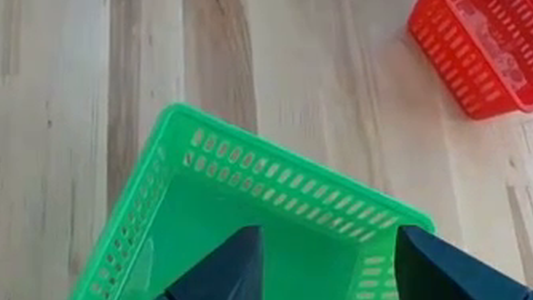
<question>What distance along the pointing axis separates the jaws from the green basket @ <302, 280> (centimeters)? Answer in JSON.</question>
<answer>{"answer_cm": 16}</answer>
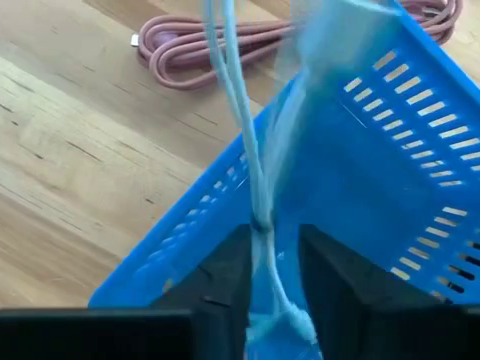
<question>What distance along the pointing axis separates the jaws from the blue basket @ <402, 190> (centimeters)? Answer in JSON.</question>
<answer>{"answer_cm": 6}</answer>
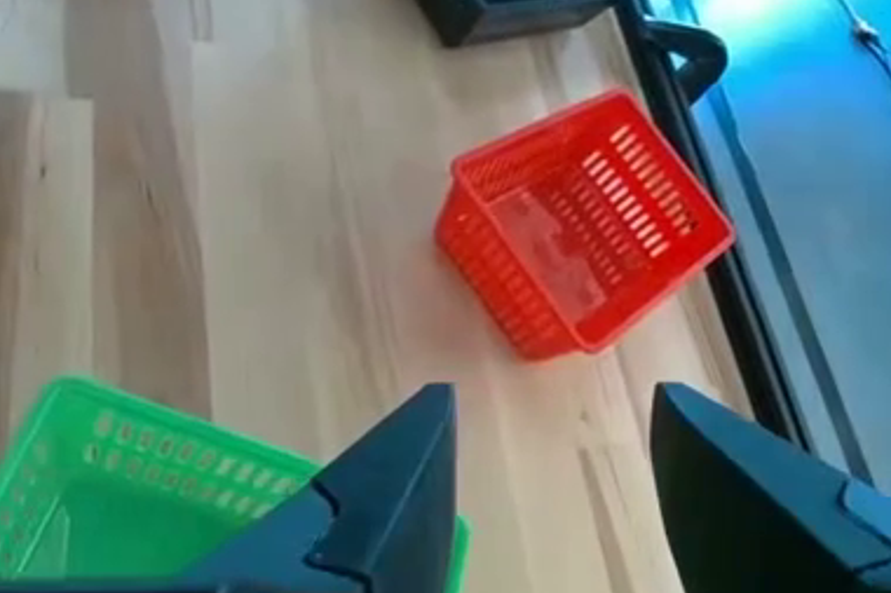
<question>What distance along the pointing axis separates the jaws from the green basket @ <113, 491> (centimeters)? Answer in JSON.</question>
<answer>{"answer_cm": 13}</answer>
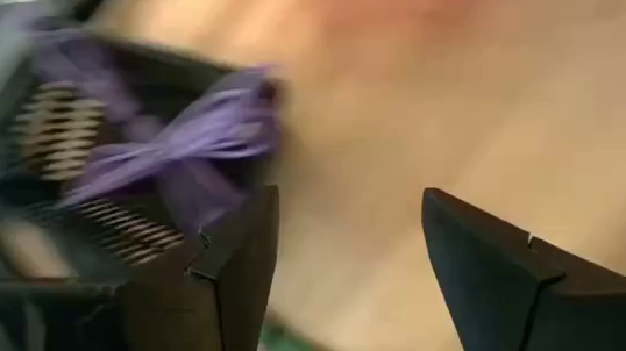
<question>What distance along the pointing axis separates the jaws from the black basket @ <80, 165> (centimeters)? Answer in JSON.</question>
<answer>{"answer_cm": 13}</answer>
